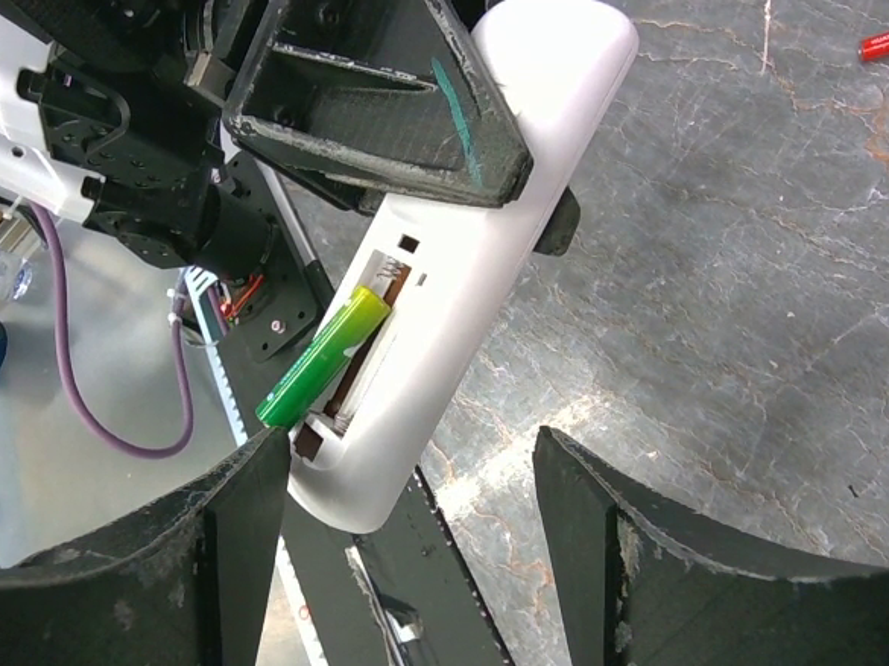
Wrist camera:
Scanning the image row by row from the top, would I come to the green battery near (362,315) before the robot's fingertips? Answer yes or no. Yes
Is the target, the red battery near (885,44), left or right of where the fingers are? Right
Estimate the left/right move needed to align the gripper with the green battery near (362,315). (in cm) Left by 1.1 cm
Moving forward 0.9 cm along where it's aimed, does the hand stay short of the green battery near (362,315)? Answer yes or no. Yes
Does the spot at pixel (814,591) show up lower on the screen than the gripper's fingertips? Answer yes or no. Yes
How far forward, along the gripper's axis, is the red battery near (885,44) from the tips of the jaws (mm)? 222 mm
